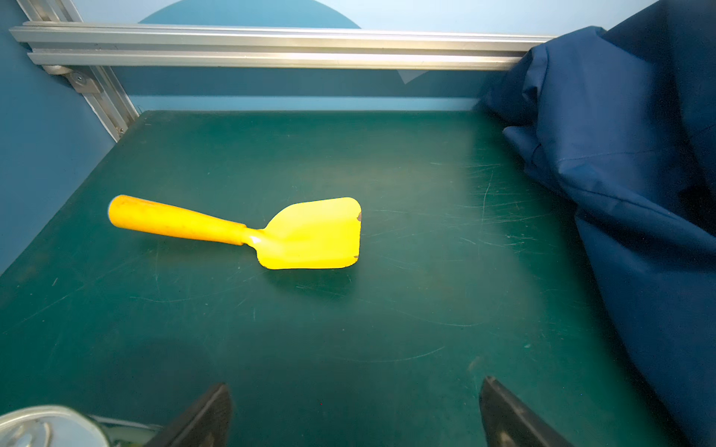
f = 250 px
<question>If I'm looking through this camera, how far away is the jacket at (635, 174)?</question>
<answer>Around 8in</answer>
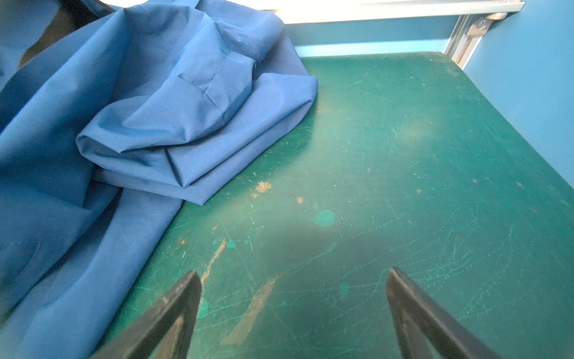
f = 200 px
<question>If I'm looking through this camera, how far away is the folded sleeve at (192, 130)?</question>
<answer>Around 8in</answer>
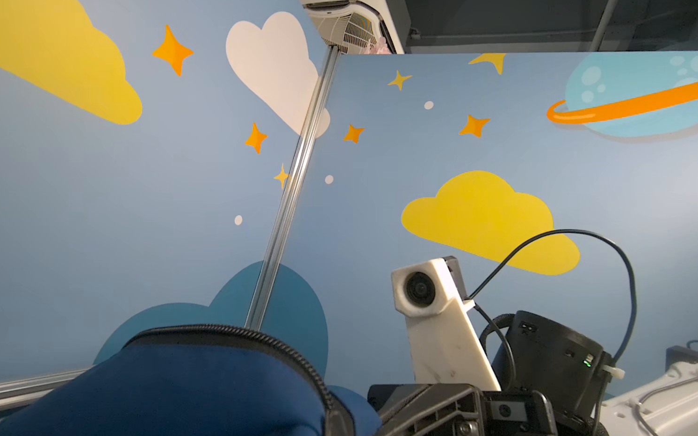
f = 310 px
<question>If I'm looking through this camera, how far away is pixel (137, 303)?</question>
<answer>Around 21in</answer>
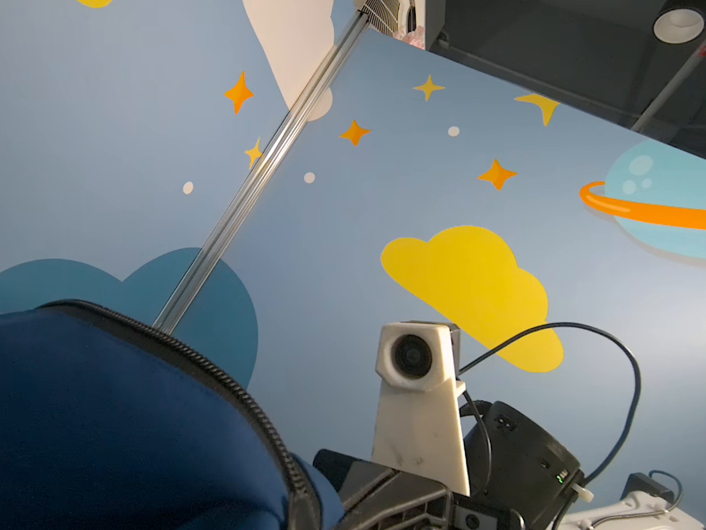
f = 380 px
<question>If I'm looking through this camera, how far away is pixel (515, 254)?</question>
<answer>Around 29in</answer>
